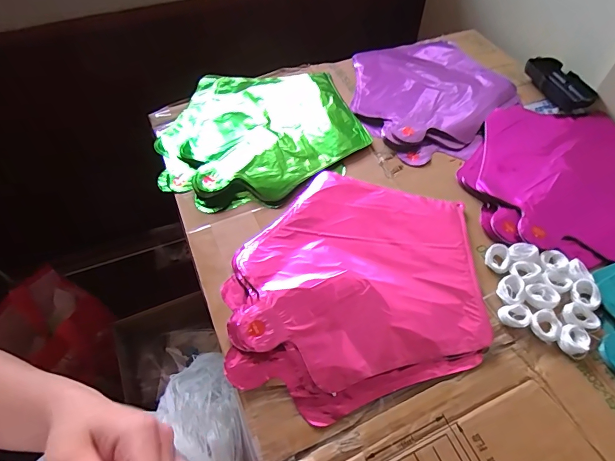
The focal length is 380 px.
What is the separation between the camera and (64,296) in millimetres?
858

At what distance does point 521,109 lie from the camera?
54.9 centimetres

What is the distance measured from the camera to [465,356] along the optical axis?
336 millimetres

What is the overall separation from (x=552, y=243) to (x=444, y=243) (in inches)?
4.58

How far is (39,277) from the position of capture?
2.692ft

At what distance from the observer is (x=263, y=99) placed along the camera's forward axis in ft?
1.873

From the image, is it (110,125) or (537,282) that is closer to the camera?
(537,282)

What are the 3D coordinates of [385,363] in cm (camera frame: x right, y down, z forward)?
(6.8, 11.6, 33.0)

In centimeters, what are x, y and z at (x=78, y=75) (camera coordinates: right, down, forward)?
(-52.3, -35.3, 87.2)

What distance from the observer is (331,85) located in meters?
0.565

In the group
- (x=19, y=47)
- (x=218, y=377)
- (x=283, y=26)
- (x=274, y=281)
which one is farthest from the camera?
(x=283, y=26)

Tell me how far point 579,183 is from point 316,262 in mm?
334

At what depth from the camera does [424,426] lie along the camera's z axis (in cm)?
31.1

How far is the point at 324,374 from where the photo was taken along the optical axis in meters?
0.325

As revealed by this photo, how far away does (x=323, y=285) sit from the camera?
1.214 ft

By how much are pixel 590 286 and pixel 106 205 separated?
50.49 inches

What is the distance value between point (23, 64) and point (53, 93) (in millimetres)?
100

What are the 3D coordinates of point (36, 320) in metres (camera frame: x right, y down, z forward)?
(-0.592, 0.197, 0.832)

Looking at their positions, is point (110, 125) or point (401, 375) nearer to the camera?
point (401, 375)

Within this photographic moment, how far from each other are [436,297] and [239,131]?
327 mm

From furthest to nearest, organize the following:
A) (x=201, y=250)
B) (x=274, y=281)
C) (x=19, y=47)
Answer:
(x=19, y=47) > (x=201, y=250) > (x=274, y=281)

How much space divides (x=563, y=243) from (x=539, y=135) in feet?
0.575

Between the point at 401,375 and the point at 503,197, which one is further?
the point at 503,197
